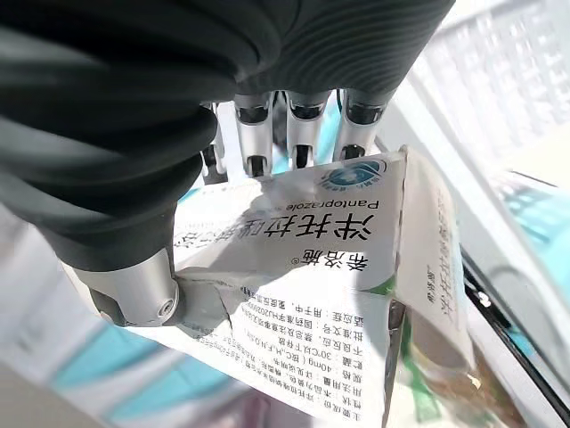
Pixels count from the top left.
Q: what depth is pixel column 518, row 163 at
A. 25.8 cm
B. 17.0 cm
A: A. 25.8 cm
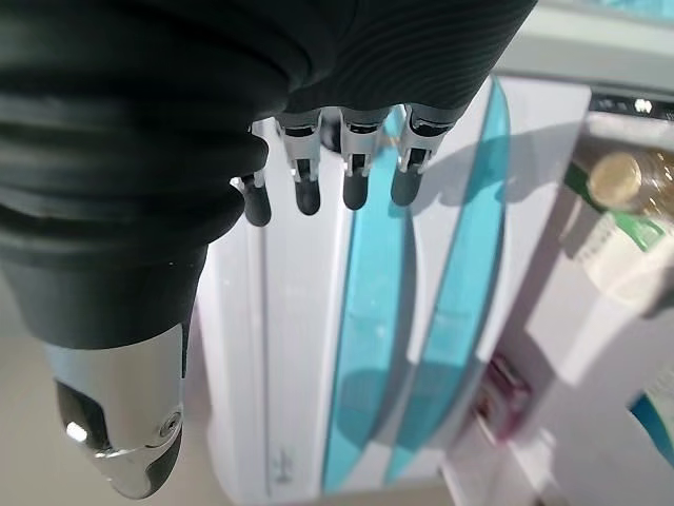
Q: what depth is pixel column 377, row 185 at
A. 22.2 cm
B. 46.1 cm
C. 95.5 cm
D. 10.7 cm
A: A. 22.2 cm
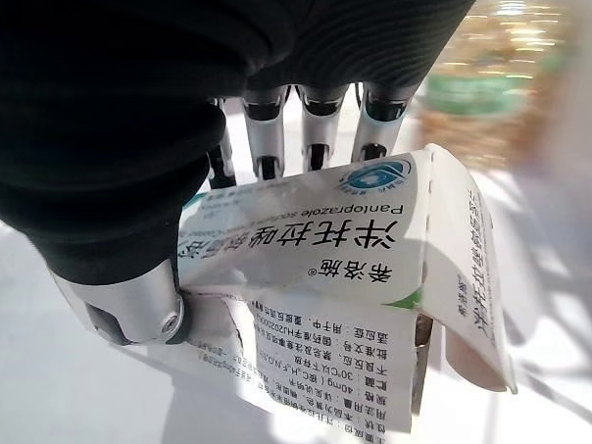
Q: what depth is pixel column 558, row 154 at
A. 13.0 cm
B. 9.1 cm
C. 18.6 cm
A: C. 18.6 cm
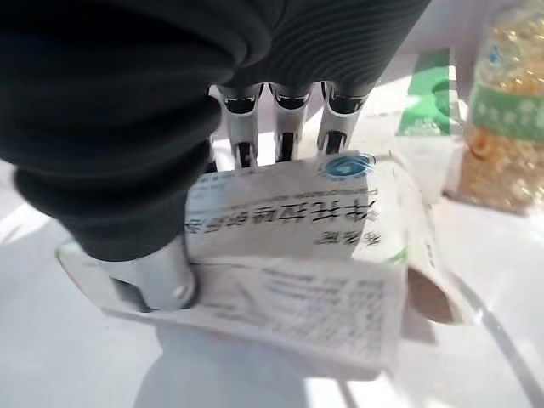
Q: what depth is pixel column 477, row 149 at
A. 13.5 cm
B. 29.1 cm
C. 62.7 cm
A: A. 13.5 cm
